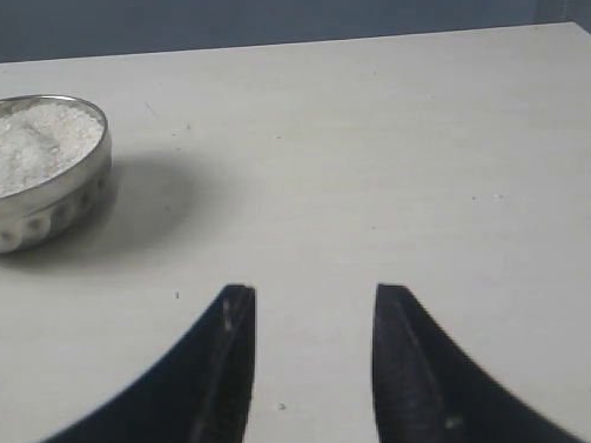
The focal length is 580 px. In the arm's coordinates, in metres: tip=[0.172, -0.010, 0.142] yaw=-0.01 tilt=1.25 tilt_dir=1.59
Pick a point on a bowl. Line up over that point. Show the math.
Bowl: at (20, 173)
Where the gripper would land: below the image
Offset right in the image ≈ -0.199 m
Offset up in the image ≈ 0.217 m
Image right, in the arm's axes = (cos(yaw), sin(yaw)) = (cos(-0.01), sin(-0.01)) = (1.000, -0.010)
Image up, in the arm's axes = (-sin(yaw), cos(yaw)) = (0.010, 1.000)
Move = offset right · image right + offset up · image up = -0.199 · (1.000, -0.010) + 0.217 · (0.010, 1.000) = (-0.197, 0.219) m
New position = tip + move = (0.172, -0.010) + (-0.197, 0.219) = (-0.025, 0.209) m
Distance to move = √((-0.197)² + 0.219²) = 0.295 m
Already lined up (within 0.02 m)? 0.295 ≥ 0.02, so no
